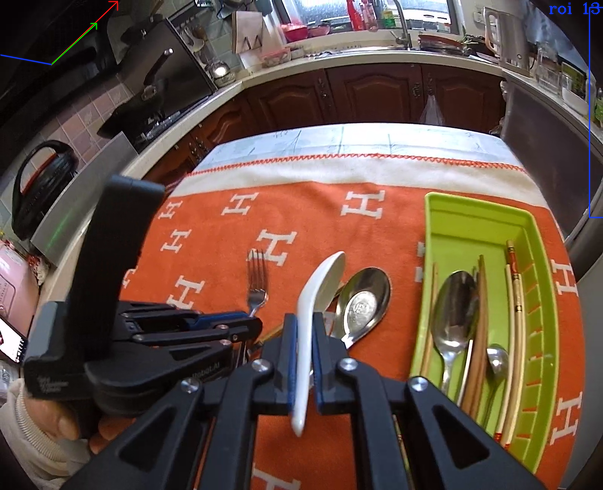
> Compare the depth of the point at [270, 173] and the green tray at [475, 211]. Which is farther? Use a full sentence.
In terms of distance to the camera, between the point at [270, 173] and the green tray at [475, 211] the larger belongs to the point at [270, 173].
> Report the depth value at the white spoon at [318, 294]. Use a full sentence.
The white spoon at [318, 294] appears at a camera distance of 13 cm.
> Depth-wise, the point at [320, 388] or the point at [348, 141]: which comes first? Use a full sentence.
In the depth comparison of the point at [320, 388] and the point at [348, 141], the closer one is the point at [320, 388].
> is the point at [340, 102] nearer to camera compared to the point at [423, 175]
No
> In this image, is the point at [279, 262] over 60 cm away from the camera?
No
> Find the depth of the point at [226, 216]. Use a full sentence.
From the lens, the point at [226, 216] is about 31 cm away.
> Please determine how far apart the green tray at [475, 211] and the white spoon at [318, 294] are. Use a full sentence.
Taking depth into account, the green tray at [475, 211] and the white spoon at [318, 294] are 16 cm apart.
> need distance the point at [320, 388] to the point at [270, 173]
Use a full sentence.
As the crow flies, the point at [320, 388] to the point at [270, 173] is 33 cm.
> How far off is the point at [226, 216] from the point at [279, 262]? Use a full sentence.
As the crow flies, the point at [279, 262] to the point at [226, 216] is 13 cm.
